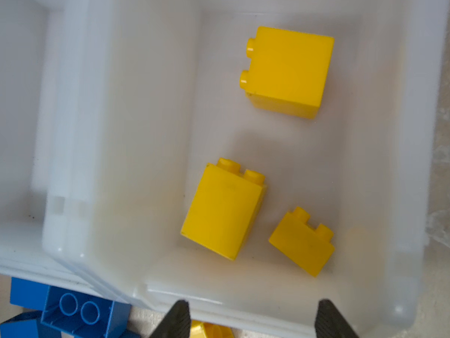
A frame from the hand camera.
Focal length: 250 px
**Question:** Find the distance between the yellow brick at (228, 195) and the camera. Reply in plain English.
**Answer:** I'd say 12.9 cm.

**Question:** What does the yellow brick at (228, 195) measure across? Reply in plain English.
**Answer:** Around 3.3 cm, I'd say.

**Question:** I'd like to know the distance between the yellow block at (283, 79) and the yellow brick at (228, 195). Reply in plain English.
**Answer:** I get 6.1 cm.

